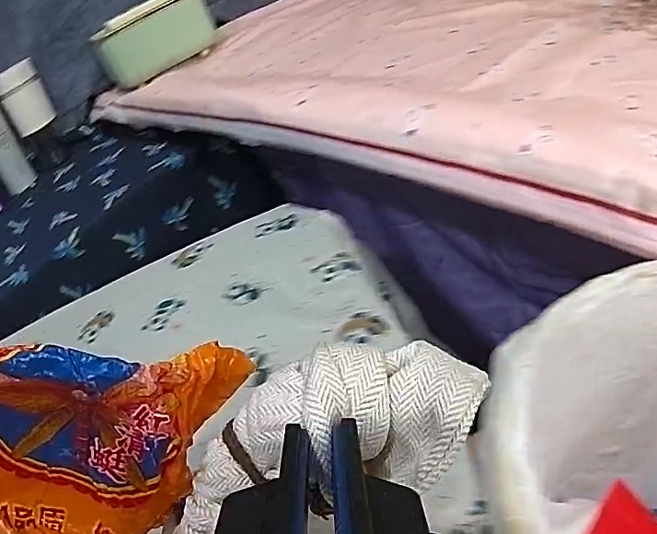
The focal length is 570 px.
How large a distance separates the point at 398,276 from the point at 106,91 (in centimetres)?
64.5

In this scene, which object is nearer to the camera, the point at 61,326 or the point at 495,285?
the point at 61,326

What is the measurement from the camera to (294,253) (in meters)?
0.44

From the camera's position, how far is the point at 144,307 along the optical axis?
1.444 ft

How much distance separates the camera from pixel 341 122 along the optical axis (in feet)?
1.63

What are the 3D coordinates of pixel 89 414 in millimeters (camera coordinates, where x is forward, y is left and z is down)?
(143, 65, 40)

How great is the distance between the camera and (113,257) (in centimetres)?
72.8

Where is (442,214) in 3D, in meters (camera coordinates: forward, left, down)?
(0.675, -0.136, -0.064)

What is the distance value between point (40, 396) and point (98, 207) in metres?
0.65

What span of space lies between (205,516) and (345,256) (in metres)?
0.30

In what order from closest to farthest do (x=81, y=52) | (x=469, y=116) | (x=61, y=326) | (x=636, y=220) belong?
(x=636, y=220) < (x=469, y=116) < (x=61, y=326) < (x=81, y=52)

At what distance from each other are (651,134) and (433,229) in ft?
1.26

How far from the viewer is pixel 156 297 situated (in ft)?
1.46

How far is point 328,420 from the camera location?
12.8 cm

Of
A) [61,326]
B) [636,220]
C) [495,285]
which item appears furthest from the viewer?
[495,285]

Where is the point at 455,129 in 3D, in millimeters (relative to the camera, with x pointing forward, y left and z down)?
(417, -95, -105)

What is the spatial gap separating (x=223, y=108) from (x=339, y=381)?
22.27 inches

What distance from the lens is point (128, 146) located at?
2.924 feet

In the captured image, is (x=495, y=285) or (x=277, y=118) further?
(x=495, y=285)

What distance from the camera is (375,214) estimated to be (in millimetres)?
782

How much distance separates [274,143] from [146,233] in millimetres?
281

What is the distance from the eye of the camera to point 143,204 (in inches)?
29.35

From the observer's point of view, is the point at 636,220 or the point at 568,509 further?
the point at 636,220
